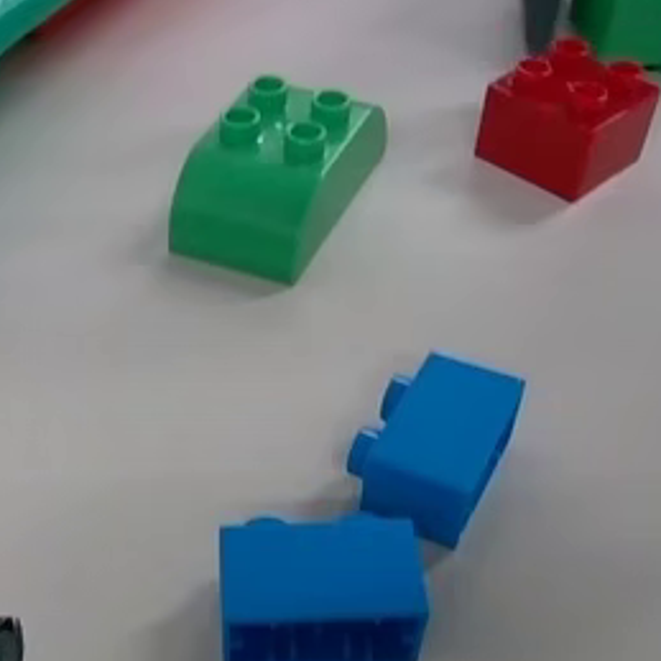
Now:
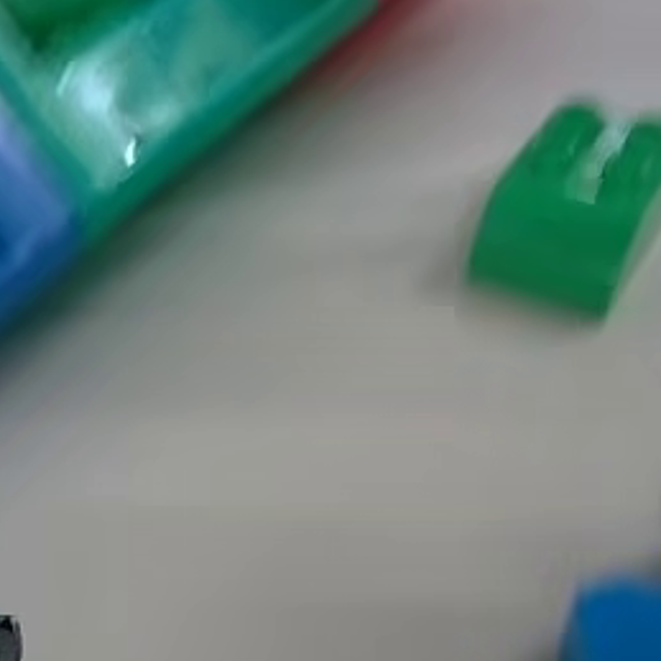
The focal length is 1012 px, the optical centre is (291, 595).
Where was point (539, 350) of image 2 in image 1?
[231, 314]
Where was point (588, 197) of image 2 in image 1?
[270, 169]
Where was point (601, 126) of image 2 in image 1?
[289, 103]
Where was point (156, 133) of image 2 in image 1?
out of view
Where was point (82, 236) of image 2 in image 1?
out of view
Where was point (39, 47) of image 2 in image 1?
out of view
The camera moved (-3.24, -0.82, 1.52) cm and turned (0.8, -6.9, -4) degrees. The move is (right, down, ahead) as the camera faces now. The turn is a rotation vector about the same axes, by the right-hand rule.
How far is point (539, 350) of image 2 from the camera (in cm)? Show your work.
Same point in image 1: (231, 314)
Lens distortion: small
With the camera's turn undone = (231, 314) rotated by (-0.8, 6.9, 4) degrees = (372, 330)
Shift in x = 372 − 539 = -167 px
Pixels from centre = 372 − 291 = 81 px
Depth = (focal length × move right − pixels from centre × move ahead) / shift = (1012 × (-3.24) − 81 × 1.52) / (-167) = (-3278.88 − 123.12) / (-167) = -3402 / (-167) = 20.4 cm
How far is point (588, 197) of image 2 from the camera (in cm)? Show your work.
Same point in image 1: (270, 169)
Lens distortion: small
With the camera's turn undone = (270, 169) rotated by (-0.8, 6.9, 4) degrees = (421, 187)
Shift in x = 421 − 588 = -167 px
Pixels from centre = 421 − 291 = 130 px
Depth = (focal length × move right − pixels from centre × move ahead) / shift = (1012 × (-3.24) − 130 × 1.52) / (-167) = (-3278.88 − 197.6) / (-167) = -3476.48 / (-167) = 20.8 cm
